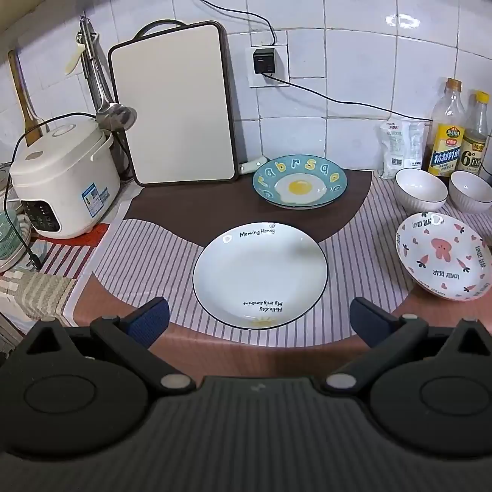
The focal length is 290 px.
- Which side of the photo is the pink bunny plate @ x=445, y=256 on, left or right?
A) right B) left
- A) right
- With the least rotation, the arm should get the pink bunny plate @ x=445, y=256 off the edge of the image. Should the camera yaw left or right?
A) left B) right
- A) left
